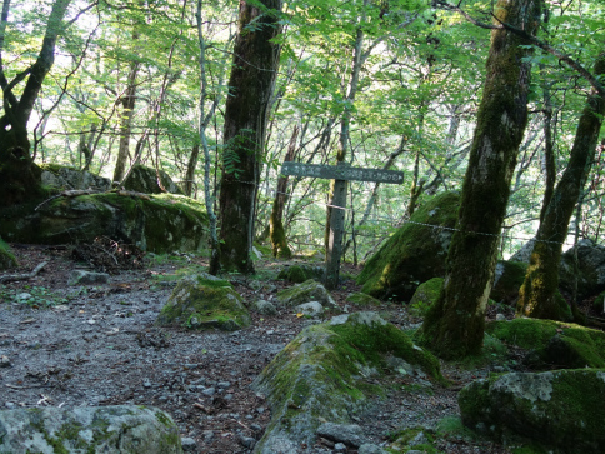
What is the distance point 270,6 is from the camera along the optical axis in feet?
28.0

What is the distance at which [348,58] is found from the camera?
12996 millimetres

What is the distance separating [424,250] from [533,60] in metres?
5.59

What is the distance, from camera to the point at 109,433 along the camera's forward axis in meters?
2.18

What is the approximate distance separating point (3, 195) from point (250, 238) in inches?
222

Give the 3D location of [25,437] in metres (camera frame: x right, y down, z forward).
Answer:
(-1.20, 0.91, 1.91)

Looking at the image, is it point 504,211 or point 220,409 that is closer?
point 220,409

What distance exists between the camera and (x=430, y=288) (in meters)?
7.81

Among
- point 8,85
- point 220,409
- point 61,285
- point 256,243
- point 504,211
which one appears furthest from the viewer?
point 256,243

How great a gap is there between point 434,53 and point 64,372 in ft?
31.4

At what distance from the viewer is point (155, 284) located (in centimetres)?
809

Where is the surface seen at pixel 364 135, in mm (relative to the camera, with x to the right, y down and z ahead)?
(2302, -3381, 17321)

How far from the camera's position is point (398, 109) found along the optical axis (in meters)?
12.5

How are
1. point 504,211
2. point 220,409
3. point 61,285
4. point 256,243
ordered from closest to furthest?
point 220,409 < point 504,211 < point 61,285 < point 256,243

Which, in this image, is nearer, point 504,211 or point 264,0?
point 504,211

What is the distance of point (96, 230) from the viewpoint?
10087mm

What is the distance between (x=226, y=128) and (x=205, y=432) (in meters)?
6.48

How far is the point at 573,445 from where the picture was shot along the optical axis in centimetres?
322

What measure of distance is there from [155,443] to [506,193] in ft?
15.0

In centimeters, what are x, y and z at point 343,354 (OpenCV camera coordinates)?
(39, 122, 432)

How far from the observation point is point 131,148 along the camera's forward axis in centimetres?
2564

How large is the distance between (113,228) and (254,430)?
7.97m

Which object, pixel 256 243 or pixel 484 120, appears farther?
pixel 256 243
